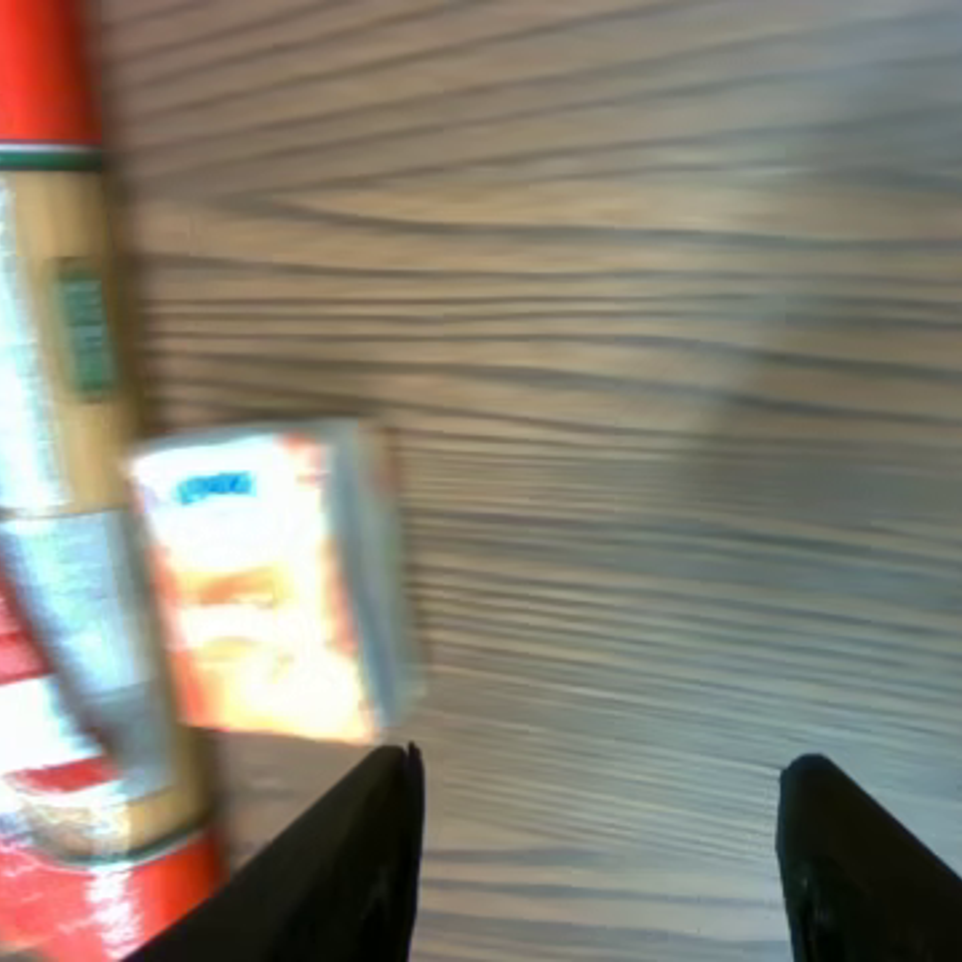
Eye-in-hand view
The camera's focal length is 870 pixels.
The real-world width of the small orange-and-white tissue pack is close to 6 centimetres.
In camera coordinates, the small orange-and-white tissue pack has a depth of 19 centimetres.
